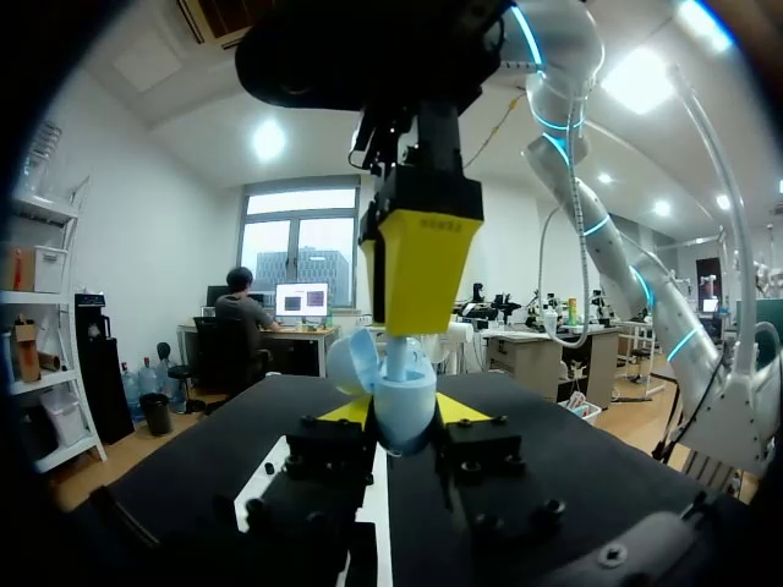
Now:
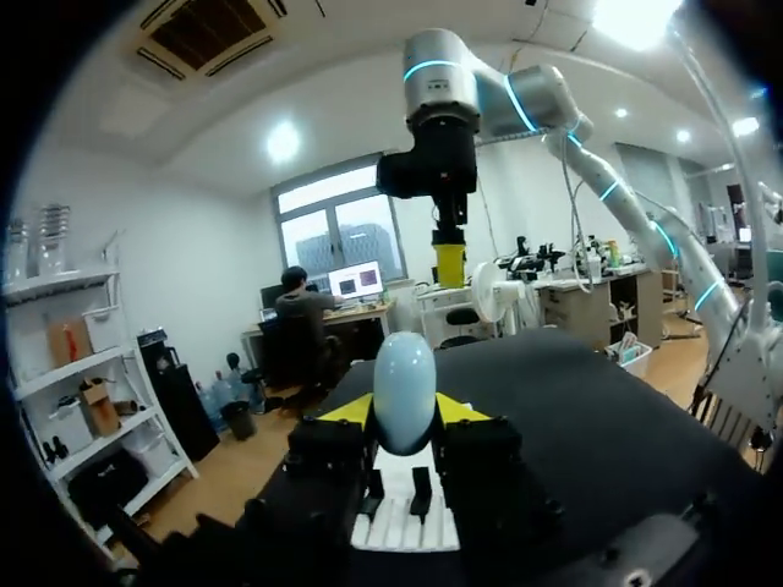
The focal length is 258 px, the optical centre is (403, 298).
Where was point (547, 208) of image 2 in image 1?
[510, 263]
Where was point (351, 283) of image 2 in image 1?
[297, 300]
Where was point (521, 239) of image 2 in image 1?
[478, 286]
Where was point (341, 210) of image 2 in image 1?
[306, 227]
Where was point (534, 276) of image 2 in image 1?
[484, 325]
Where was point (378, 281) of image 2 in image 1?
[324, 305]
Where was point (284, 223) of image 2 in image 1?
[248, 224]
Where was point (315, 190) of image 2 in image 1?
[286, 198]
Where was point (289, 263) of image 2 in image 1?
[241, 266]
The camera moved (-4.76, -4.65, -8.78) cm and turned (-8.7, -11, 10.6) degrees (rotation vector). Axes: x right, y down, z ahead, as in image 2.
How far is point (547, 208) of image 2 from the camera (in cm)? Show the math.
Same point in image 1: (510, 263)
Lens distortion: too large to triangulate
Depth by eye ≈ 256.2 cm
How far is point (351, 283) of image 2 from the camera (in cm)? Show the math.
Same point in image 1: (297, 300)
Lens distortion: small
Without the rotation = (297, 300) rotated by (8.7, 11, -10.6) degrees = (349, 276)
Parallax in y = 276 - 283 = -7 px, too small to triangulate
Depth by eye ≈ 256.4 cm
